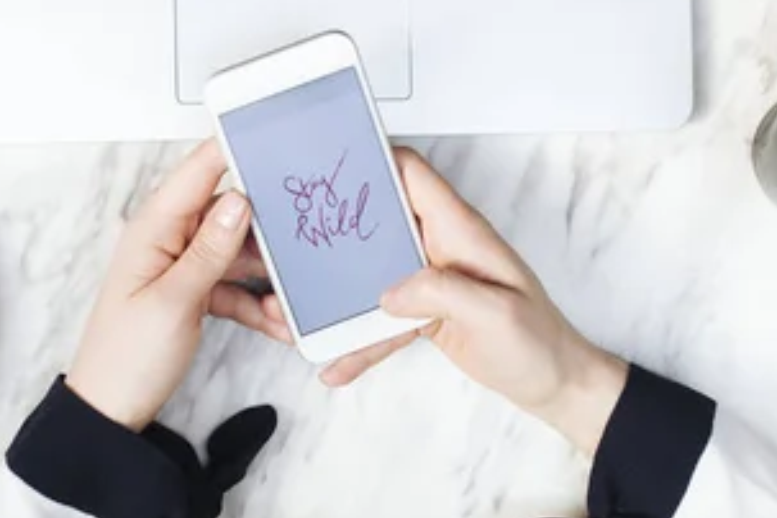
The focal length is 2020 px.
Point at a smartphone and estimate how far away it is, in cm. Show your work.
Pixel: (319, 191)
Edge pixels: (280, 50), (362, 347)
Apparent span = √((362 − 280)² + (347 − 50)²) = 308 px
Actual span ≈ 13.1 cm
Distance = focal length × actual span ÷ apparent span = 2020 × 13.1 ÷ 308 = 85.9 cm
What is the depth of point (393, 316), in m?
0.86
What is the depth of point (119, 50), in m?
0.88
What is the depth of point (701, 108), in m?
0.91
